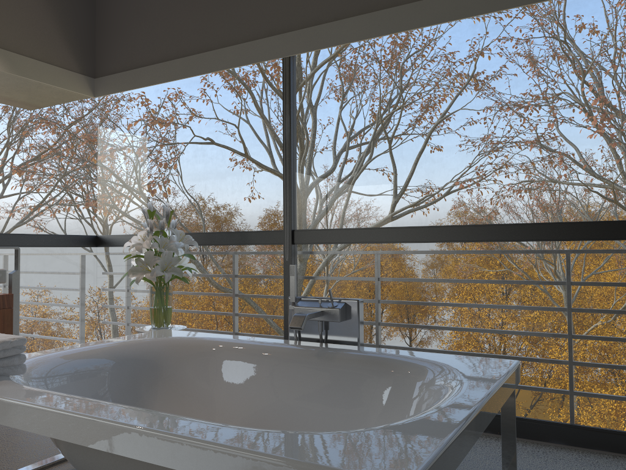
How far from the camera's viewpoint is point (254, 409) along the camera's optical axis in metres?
2.48

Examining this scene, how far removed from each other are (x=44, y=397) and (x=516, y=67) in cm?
434

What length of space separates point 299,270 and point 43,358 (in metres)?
13.8

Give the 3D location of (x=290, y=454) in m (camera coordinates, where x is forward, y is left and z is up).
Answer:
(1.20, 0.05, -0.50)

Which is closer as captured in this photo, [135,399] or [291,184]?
[135,399]

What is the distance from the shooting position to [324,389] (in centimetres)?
237

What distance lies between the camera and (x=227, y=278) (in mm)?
16095

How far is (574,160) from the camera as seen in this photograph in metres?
13.6

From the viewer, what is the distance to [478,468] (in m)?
2.36

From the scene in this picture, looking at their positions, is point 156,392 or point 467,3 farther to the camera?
point 467,3

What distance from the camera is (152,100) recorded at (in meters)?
6.67

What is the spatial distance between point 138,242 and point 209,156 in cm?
281

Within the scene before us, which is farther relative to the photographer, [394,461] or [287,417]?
[287,417]

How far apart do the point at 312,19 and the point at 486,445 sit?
8.55ft

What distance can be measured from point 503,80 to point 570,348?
2.75 m

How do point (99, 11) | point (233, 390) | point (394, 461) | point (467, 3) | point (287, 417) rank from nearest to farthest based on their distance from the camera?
point (394, 461) < point (287, 417) < point (233, 390) < point (467, 3) < point (99, 11)

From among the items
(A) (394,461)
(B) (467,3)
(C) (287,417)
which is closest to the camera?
(A) (394,461)

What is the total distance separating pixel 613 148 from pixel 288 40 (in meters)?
10.7

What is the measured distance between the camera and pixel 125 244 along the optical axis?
3255mm

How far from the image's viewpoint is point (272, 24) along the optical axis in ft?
11.5

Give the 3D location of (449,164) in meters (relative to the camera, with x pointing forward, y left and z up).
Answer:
(4.68, -1.18, 0.56)

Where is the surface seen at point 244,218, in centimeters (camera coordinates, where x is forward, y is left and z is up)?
(562, 71, 12)

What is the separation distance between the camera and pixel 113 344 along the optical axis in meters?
2.66
